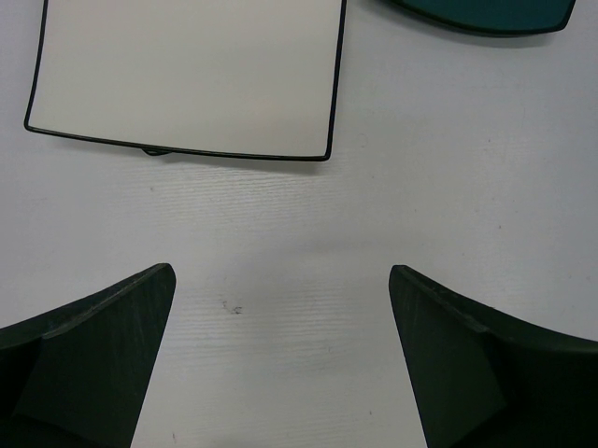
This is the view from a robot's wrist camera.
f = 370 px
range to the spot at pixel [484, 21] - 28 cm.
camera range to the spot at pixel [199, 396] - 30 cm.
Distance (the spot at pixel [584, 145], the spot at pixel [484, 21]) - 14 cm.
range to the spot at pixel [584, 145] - 31 cm.
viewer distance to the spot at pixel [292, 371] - 30 cm.
